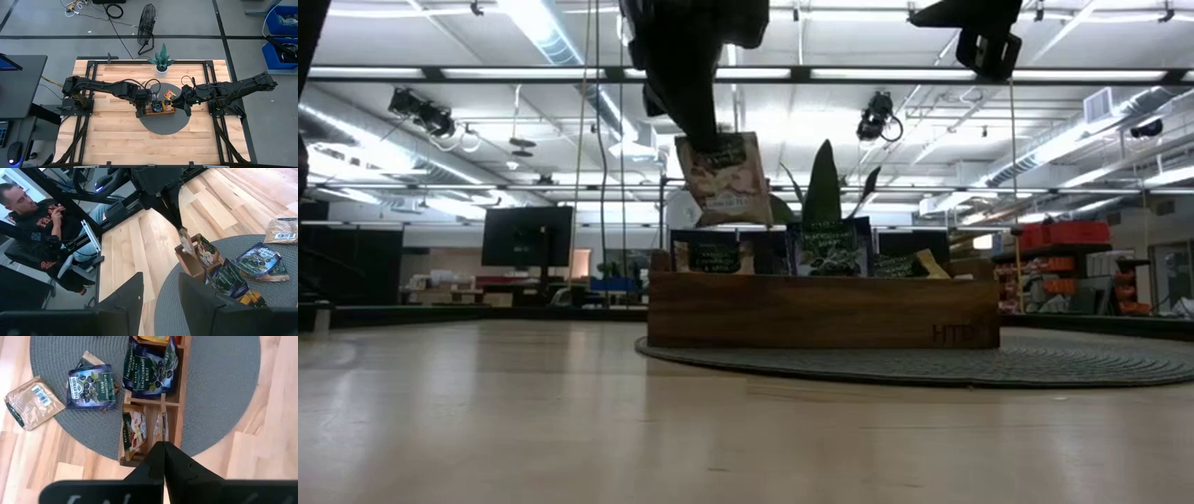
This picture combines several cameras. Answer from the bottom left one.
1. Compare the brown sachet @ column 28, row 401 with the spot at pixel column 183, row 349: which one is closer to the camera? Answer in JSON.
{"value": "spot at pixel column 183, row 349"}
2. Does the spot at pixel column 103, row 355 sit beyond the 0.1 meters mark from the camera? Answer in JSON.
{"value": true}
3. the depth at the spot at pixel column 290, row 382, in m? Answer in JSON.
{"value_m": 0.264}
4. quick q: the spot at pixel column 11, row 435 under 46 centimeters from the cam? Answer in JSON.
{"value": true}
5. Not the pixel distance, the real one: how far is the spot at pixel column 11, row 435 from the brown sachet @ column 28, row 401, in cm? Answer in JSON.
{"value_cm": 6.2}
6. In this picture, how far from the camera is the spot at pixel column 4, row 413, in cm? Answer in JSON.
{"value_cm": 24.7}
